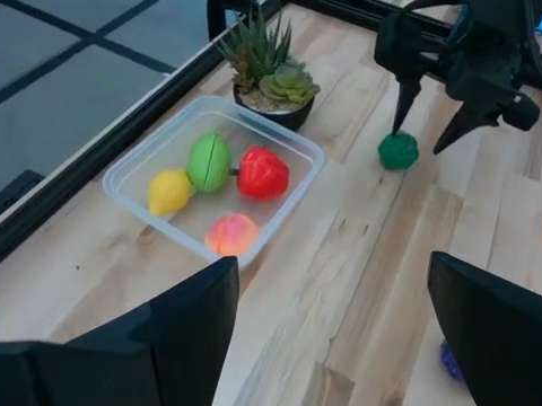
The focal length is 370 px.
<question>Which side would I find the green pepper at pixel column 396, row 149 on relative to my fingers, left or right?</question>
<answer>right</answer>
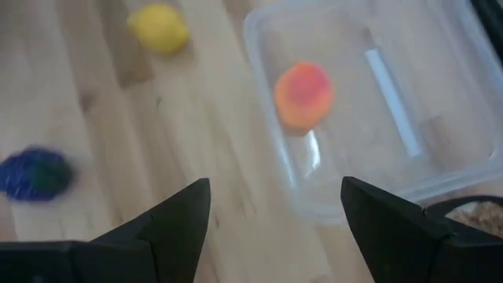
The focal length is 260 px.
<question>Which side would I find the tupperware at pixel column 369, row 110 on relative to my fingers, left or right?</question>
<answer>right</answer>
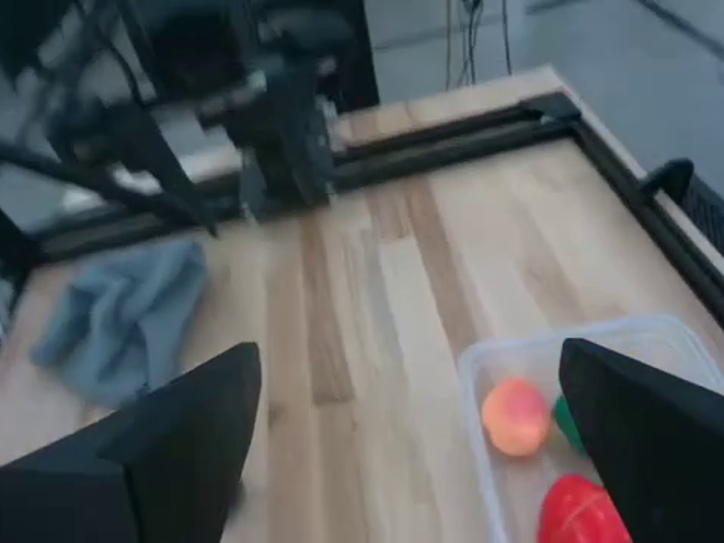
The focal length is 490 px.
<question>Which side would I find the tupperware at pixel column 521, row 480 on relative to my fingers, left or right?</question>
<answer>right</answer>
